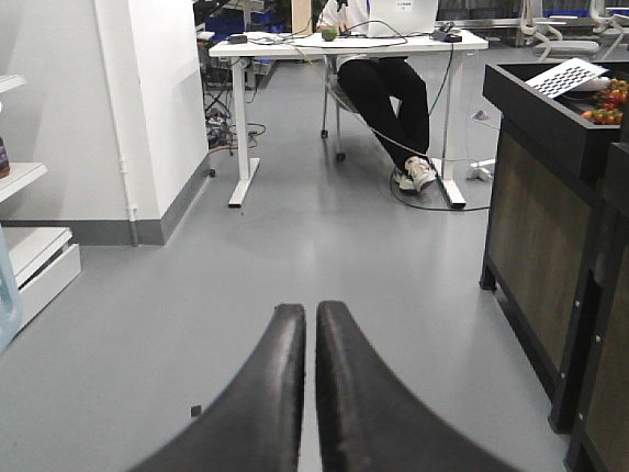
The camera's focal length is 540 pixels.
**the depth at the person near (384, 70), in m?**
2.49

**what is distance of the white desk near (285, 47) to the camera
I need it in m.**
2.22

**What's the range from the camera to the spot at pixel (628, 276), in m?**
0.99

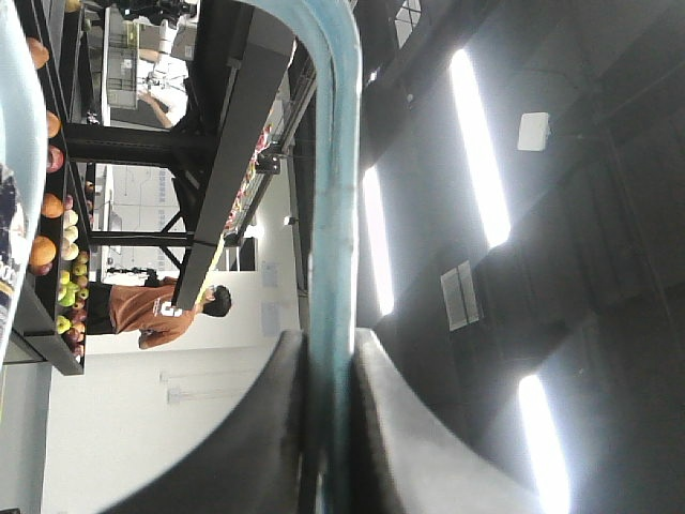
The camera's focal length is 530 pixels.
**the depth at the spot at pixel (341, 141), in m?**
0.10

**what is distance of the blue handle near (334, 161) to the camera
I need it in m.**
0.10

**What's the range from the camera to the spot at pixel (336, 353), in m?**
0.11

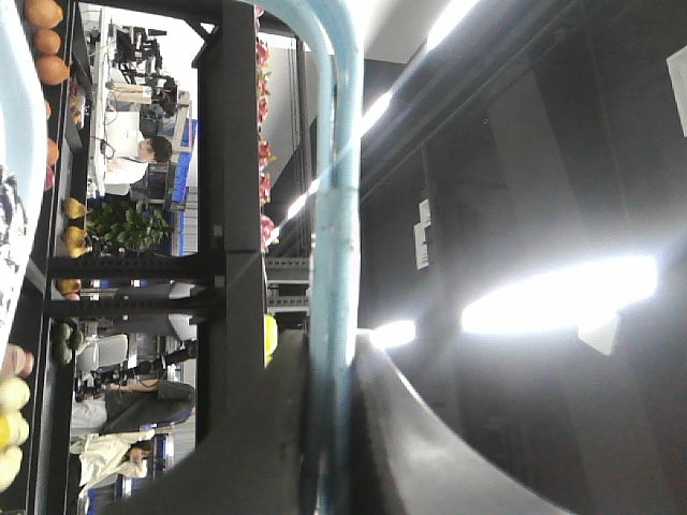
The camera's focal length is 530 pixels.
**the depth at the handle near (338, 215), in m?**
0.11

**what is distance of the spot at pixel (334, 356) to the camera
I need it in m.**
0.10

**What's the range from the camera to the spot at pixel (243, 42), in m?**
1.68

